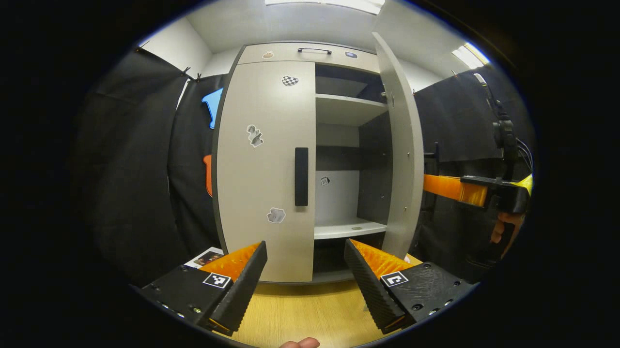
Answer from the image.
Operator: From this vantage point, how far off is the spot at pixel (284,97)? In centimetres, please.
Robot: 34.0 centimetres
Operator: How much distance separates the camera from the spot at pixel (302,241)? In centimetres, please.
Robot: 37.9 centimetres
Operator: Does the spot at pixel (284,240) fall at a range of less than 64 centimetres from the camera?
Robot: yes
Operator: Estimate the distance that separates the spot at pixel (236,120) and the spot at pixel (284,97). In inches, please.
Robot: 5.3 inches
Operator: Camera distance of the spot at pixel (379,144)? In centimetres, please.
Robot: 50.2 centimetres
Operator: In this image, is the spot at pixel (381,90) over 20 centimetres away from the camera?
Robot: yes
